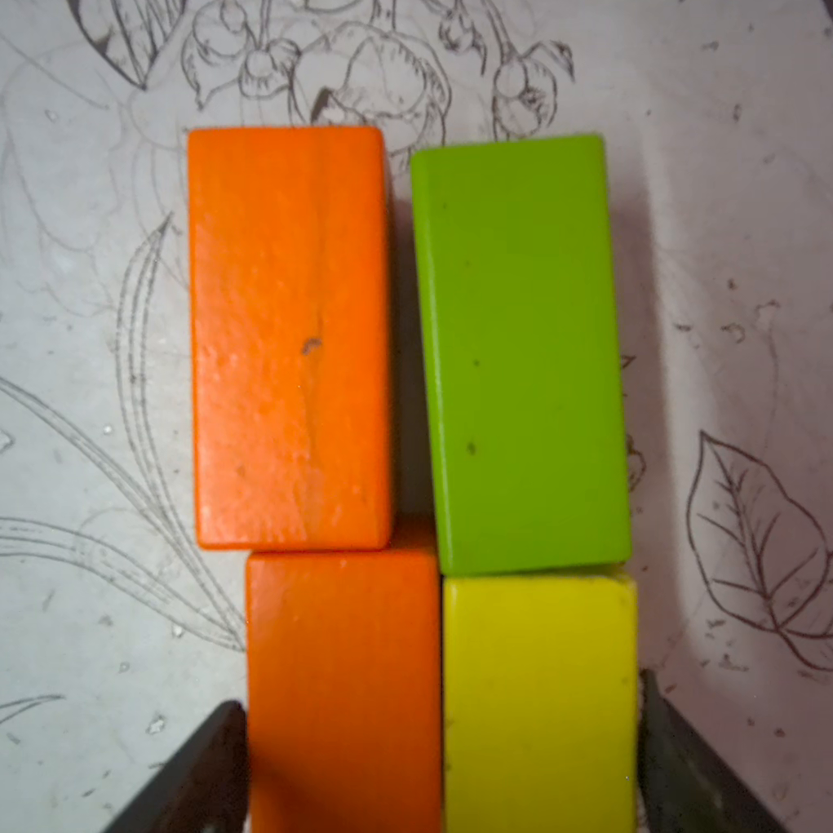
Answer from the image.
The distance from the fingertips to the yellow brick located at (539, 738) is 1.9 centimeters.
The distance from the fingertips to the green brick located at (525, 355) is 6.2 centimeters.
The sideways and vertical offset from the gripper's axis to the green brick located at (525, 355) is 1.2 centimeters to the right and 5.9 centimeters up.
